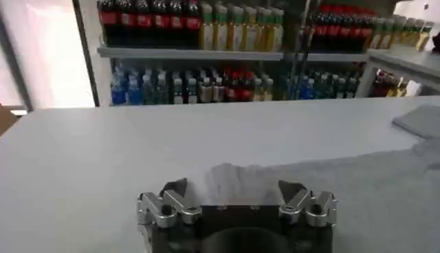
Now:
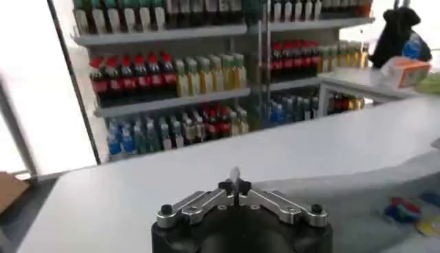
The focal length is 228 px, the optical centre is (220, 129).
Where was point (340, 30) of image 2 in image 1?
[398, 3]
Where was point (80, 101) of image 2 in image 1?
[82, 34]
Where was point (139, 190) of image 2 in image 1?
[141, 152]
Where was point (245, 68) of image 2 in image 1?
[282, 28]
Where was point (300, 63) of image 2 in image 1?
[346, 34]
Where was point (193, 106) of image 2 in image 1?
[214, 64]
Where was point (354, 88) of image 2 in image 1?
[414, 71]
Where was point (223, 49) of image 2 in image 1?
[258, 1]
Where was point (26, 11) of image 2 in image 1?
out of view
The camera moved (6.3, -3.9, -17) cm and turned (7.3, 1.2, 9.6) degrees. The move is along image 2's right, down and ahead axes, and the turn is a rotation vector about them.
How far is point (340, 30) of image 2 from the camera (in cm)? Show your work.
Same point in image 1: (398, 3)
Lens distortion: small
With the camera's turn undone = (398, 3) rotated by (-7.3, -1.2, -9.6) degrees = (360, 15)
Shift in x = 360 − 340 = 20 px
Pixels from centre = 360 − 220 = 140 px
Depth = (focal length × move right − pixels from centre × move ahead) ÷ shift = (228 × 6.3 − 140 × (-17)) ÷ 20 = (1436.4 − (-2380)) ÷ 20 = 3816.4 ÷ 20 = 190.8 cm
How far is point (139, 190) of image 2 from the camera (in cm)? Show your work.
Same point in image 1: (141, 152)
Lens distortion: small
With the camera's turn undone = (141, 152) rotated by (-7.3, -1.2, -9.6) degrees = (141, 196)
Shift in y = 196 − 190 = 6 px, too small to triangulate
Depth by eye ≈ 42.6 cm
